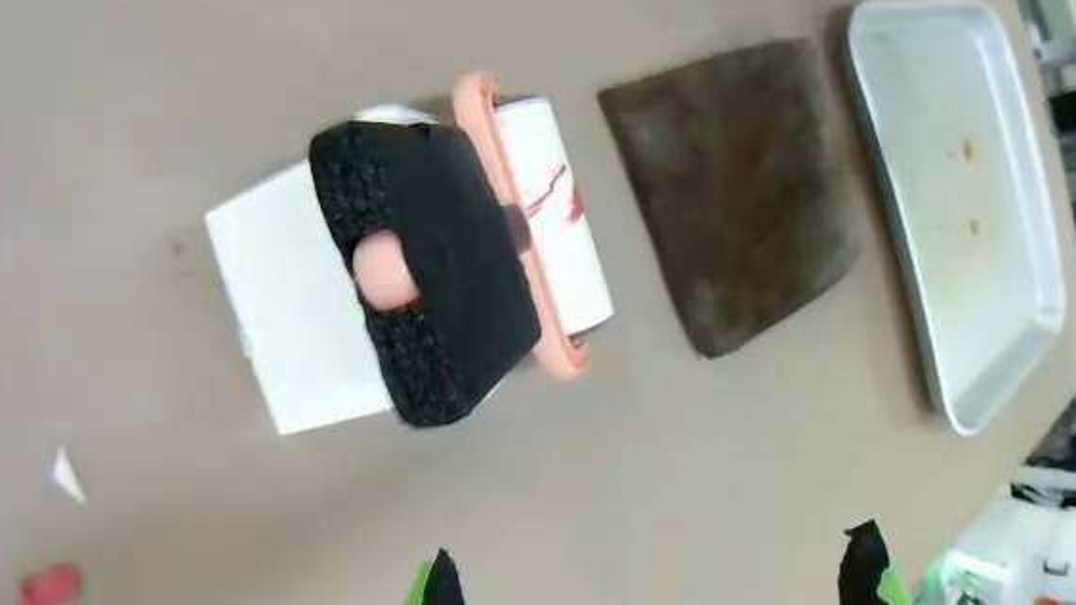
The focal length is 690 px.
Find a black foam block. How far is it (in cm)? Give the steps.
Location: (411, 182)
Edges: (380, 125), (482, 399)
Size in the image = sqrt((482 - 380)^2 + (399 - 125)^2) = 292 px
True size: about 7.7 cm
Distance from the camera = focal length * true size / size in the image = 690 * 7.7 / 292 = 18.2 cm
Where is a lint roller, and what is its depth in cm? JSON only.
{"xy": [517, 140], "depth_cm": 28.2}
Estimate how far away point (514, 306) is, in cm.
22.4
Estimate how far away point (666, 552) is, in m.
0.39
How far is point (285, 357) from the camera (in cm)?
27.2
